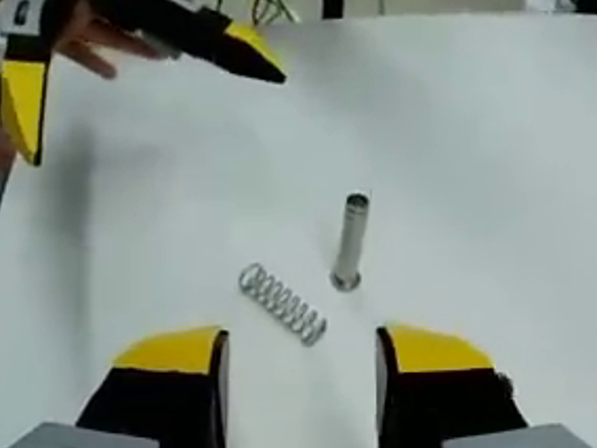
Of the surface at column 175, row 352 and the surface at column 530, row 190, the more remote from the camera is the surface at column 530, row 190.
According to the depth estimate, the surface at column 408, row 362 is 94 millimetres from the camera.
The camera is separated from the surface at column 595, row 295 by 228 millimetres.
